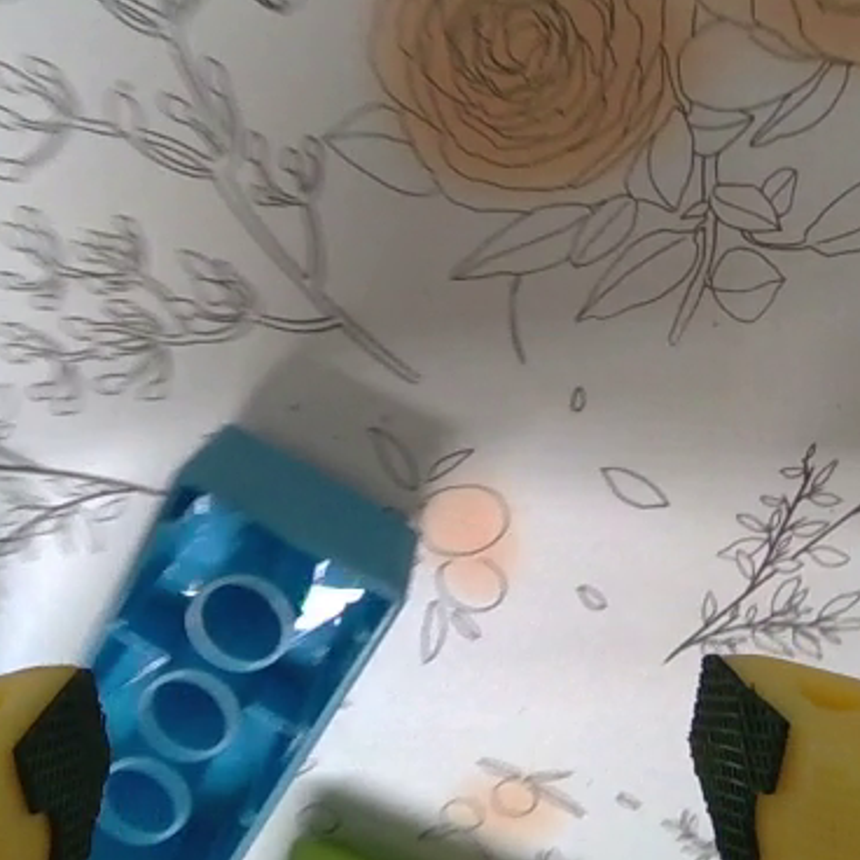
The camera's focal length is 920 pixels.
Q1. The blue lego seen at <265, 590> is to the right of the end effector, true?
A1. no

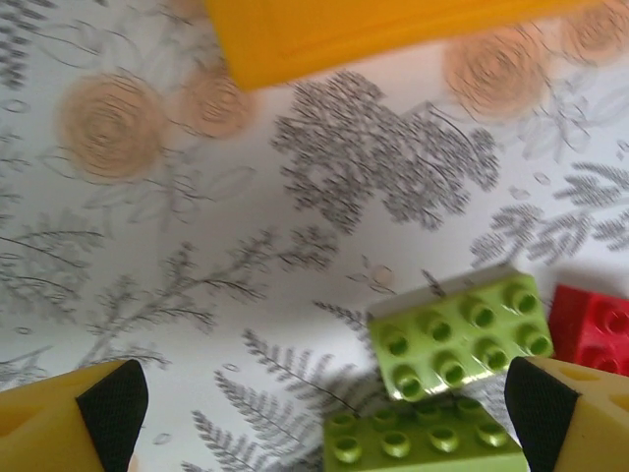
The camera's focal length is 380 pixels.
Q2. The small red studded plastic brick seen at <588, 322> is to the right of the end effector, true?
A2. yes

